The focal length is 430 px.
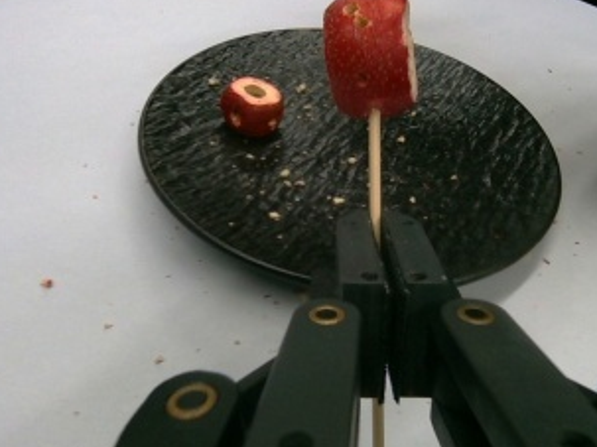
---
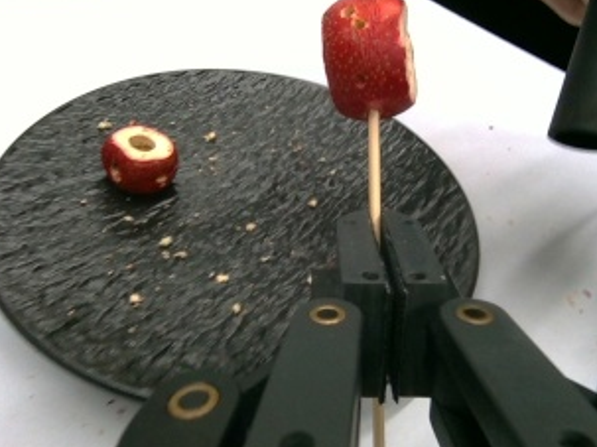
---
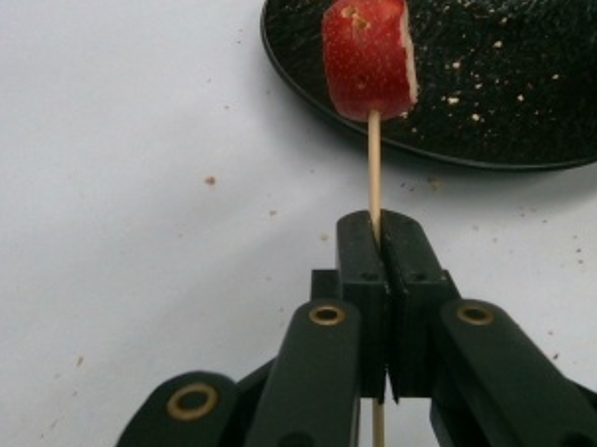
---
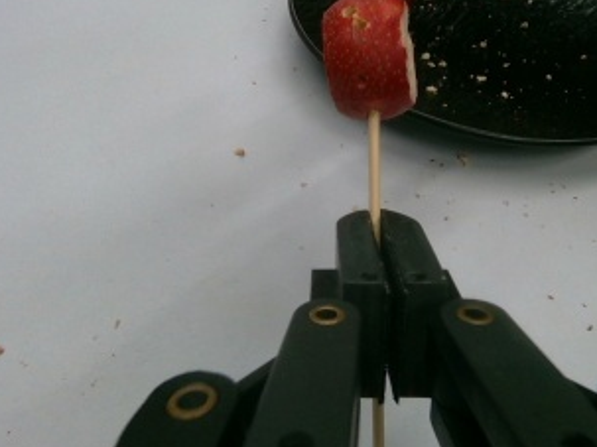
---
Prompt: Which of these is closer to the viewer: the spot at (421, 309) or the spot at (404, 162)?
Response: the spot at (421, 309)

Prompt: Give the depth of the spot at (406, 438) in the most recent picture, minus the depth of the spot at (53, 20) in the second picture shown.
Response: -20.4 cm

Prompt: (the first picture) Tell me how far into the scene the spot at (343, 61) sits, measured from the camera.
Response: 9.7 cm

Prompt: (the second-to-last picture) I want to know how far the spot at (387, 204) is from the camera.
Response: 17.9 cm

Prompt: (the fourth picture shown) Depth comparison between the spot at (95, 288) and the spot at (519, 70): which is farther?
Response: the spot at (519, 70)

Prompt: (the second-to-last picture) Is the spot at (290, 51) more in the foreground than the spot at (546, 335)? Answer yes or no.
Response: no

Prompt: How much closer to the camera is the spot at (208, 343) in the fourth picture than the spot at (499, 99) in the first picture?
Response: 10.6 cm

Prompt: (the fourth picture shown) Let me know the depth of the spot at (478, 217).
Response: 16.6 cm

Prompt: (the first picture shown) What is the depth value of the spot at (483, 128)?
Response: 23.4 cm

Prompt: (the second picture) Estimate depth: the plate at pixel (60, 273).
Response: 15.4 cm

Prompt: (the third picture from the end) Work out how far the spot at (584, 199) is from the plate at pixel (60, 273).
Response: 29.3 cm

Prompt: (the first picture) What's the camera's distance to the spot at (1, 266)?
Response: 17.4 cm

